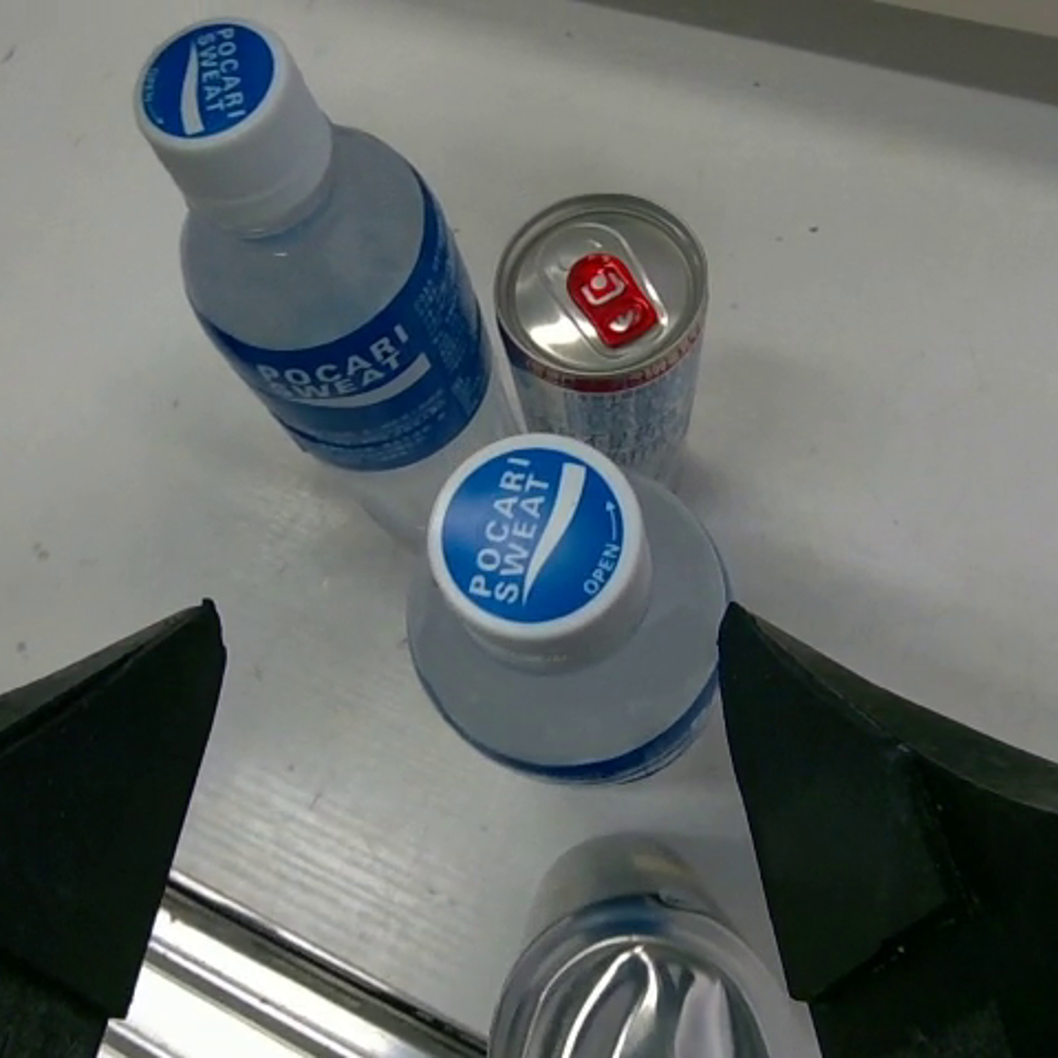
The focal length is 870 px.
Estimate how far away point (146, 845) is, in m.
0.118
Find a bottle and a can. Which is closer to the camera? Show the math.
Bottle: at (329, 287), depth ≈ 17.4 cm
Can: at (602, 276), depth ≈ 20.8 cm
Depths: 17.4 < 20.8
Closer: bottle
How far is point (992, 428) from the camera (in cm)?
31.5
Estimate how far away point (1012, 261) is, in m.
0.333
